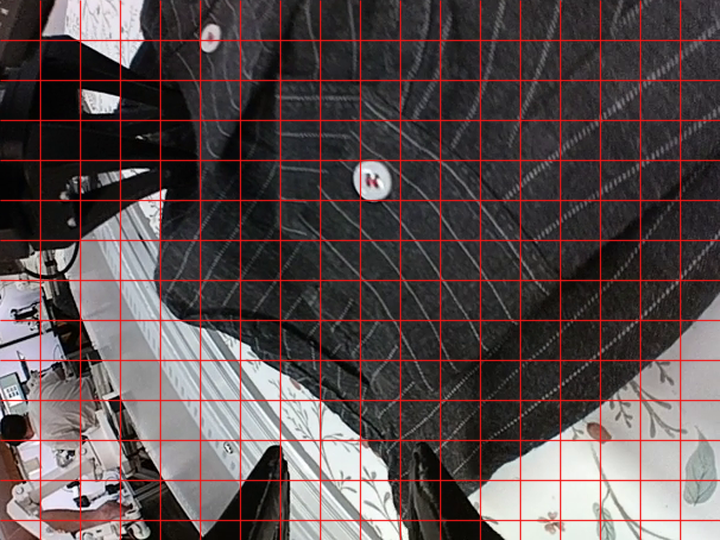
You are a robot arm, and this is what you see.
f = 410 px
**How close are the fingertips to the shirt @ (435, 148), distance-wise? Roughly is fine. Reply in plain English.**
The shirt @ (435, 148) sits 80 millimetres from the gripper's fingertips.

